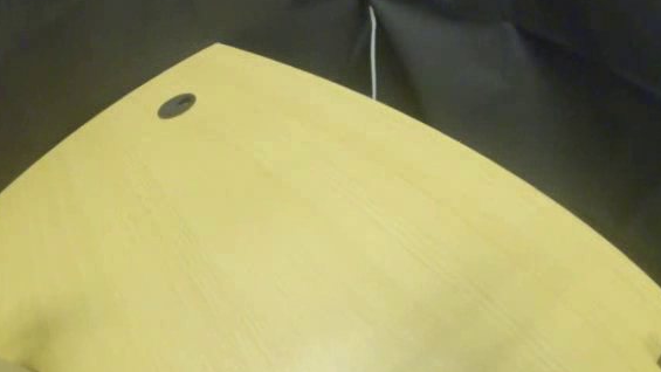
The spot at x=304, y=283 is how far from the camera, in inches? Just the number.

11.0

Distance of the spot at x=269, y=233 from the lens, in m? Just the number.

0.320

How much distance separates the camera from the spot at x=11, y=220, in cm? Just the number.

42.5

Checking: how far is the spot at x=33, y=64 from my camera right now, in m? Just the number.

0.441

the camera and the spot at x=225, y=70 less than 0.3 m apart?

No.

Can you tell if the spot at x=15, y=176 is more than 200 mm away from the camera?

Yes.

